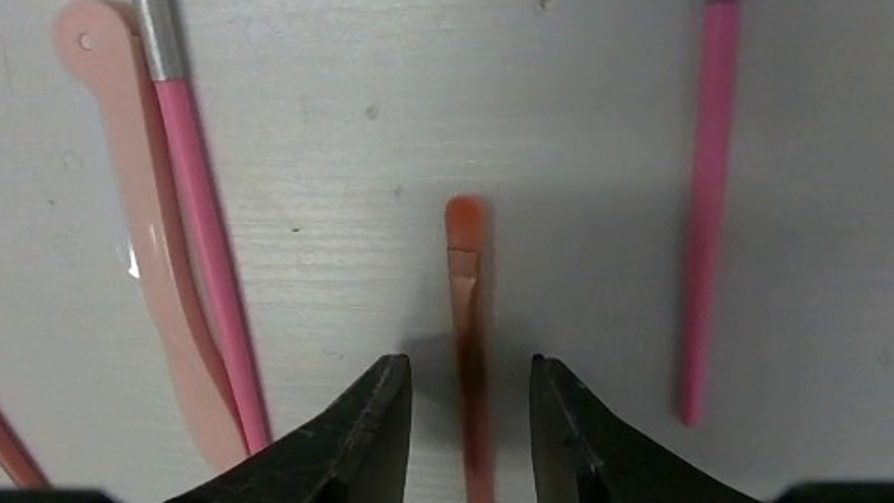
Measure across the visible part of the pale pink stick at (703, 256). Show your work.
Physical span ~ 8.1 cm
Edge pixels: (691, 425), (723, 0)
Span in pixels = sqrt((723 - 691)**2 + (425 - 0)**2) = 426 px
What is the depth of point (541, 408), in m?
0.111
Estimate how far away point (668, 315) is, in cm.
14.4
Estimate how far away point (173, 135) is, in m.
0.137
